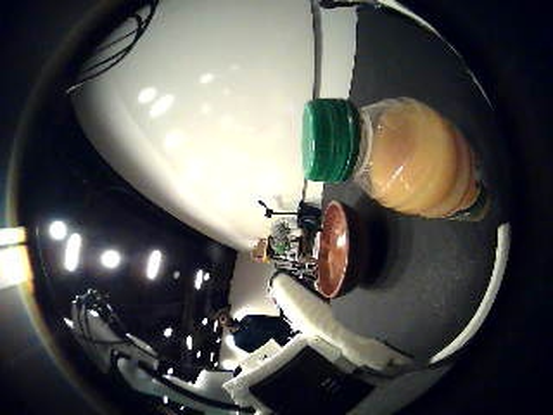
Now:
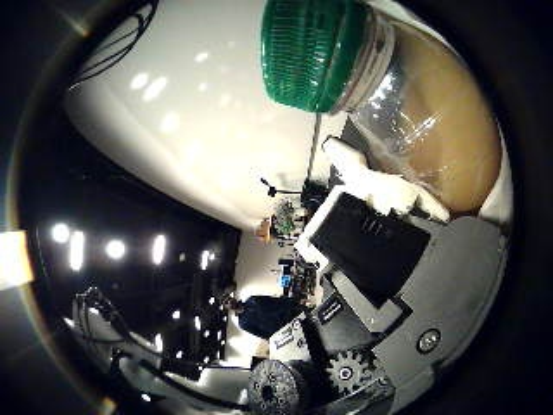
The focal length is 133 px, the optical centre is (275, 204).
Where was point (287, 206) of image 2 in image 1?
[284, 227]
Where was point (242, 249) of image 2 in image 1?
[238, 270]
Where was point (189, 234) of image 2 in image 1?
[184, 250]
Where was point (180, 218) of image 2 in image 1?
[176, 235]
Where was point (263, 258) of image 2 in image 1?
[259, 280]
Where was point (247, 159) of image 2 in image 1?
[247, 181]
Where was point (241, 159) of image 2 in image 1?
[240, 181]
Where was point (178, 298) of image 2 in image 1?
[172, 315]
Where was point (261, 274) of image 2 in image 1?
[257, 295]
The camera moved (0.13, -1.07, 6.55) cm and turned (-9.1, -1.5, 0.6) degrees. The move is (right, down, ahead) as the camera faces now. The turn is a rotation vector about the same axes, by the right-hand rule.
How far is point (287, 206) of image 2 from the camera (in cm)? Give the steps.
Match in image 1: (284, 227)
Lens distortion: small
Corrected for the turn = (284, 227) rotated by (9.1, 1.5, -0.6) degrees = (287, 206)
Disparity in x = 287 - 287 = 0 px, too small to triangulate
Depth ≈ 166.6 cm
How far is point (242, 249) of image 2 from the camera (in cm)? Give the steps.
Match in image 1: (238, 270)
Lens distortion: too large to triangulate
Depth ≈ 697.7 cm
